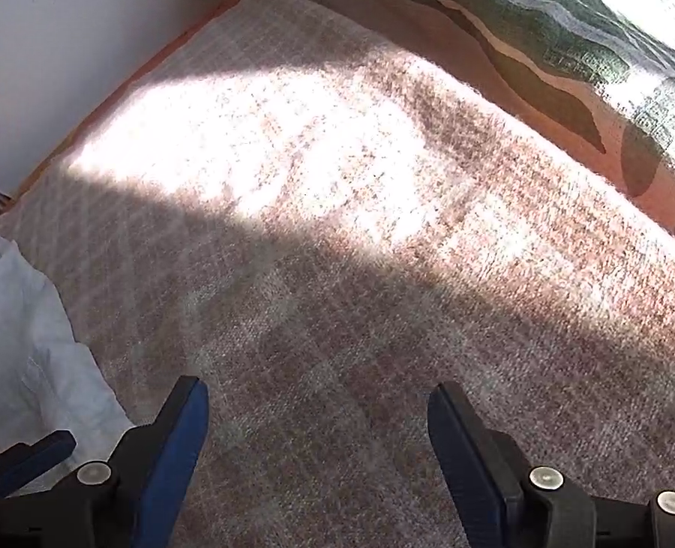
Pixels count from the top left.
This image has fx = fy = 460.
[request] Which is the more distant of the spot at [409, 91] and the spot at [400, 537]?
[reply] The spot at [409, 91].
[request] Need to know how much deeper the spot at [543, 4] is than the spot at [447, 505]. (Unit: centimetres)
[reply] 6.9 cm.
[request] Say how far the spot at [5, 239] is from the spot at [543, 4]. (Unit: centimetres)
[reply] 57.0 cm.
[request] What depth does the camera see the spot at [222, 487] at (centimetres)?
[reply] 16.7 cm.
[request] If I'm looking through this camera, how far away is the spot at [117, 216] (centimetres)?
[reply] 32.3 cm.
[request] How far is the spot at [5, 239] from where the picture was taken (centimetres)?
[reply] 44.1 cm.
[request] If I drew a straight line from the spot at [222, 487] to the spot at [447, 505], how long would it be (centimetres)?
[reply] 9.0 cm.
